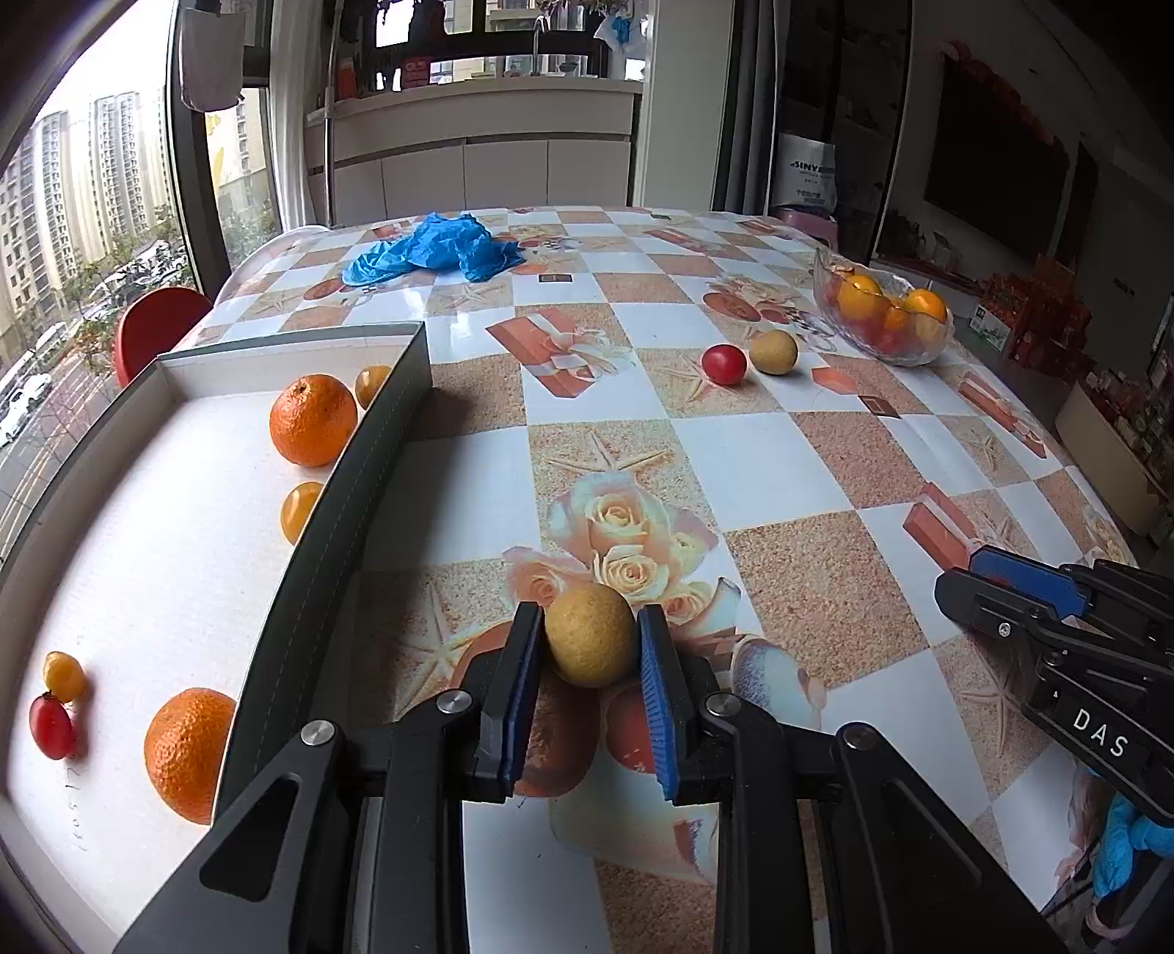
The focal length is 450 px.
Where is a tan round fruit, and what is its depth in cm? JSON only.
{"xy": [593, 637], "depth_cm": 10.5}
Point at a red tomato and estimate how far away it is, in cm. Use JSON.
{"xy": [723, 362], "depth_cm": 21.3}
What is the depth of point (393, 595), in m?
0.133
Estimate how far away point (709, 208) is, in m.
1.315
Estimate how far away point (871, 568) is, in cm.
14.7
